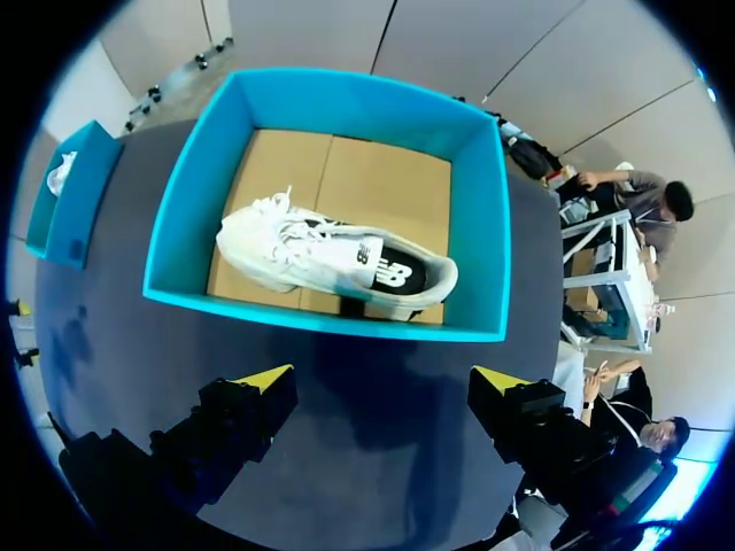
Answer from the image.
the white shoe at (334, 258) camera depth ... 23.2 centimetres.
point (492, 231) distance to camera ... 26.2 centimetres.
closer: point (503, 366) or point (187, 201) ... Point (187, 201).
camera range to the matt dark table at (368, 419) ... 32.2 centimetres.
measured distance the white shoe at (334, 258) to the matt dark table at (368, 419) ... 24.7 centimetres.
point (532, 235) depth beyond point (379, 287) ... 13.6 centimetres.
point (263, 191) camera depth ... 31.0 centimetres.
viewer distance to point (454, 365) ... 35.9 centimetres.
